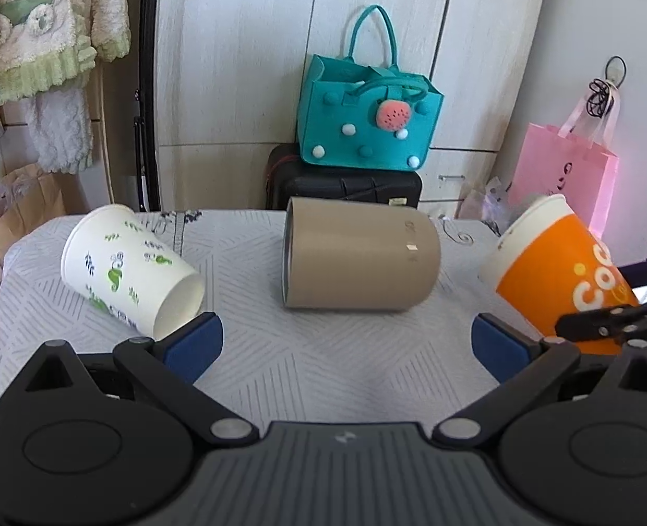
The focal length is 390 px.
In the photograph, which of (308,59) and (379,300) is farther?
(308,59)

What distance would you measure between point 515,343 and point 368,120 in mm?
736

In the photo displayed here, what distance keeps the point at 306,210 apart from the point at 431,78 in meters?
0.90

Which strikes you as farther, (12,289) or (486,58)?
(486,58)

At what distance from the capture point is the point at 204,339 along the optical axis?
0.414 ft

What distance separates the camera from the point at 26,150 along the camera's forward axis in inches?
34.08

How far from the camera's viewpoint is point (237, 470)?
0.05 m

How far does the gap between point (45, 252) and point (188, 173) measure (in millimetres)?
715

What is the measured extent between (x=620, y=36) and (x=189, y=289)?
3.634ft

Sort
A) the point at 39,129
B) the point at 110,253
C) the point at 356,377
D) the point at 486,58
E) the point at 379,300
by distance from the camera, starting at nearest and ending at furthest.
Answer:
the point at 110,253 → the point at 356,377 → the point at 379,300 → the point at 39,129 → the point at 486,58

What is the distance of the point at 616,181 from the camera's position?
2.460 ft

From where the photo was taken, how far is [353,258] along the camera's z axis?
0.805 feet

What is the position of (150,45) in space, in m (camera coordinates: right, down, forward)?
(-0.377, -0.449, 0.672)

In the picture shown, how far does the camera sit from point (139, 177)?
3.748 ft

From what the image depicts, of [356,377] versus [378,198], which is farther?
[378,198]

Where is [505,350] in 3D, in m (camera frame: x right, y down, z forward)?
(0.057, 0.029, 0.113)

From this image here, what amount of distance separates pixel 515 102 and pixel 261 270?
1.17m

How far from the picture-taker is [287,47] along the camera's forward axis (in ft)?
2.64

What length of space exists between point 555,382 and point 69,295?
0.30 m

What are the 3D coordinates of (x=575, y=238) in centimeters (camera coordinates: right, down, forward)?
(16.6, -1.3, 21.8)

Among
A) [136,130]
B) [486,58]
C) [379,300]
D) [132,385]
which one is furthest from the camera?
[136,130]

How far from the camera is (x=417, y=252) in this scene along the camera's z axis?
25.3 centimetres

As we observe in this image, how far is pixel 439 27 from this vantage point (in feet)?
2.81
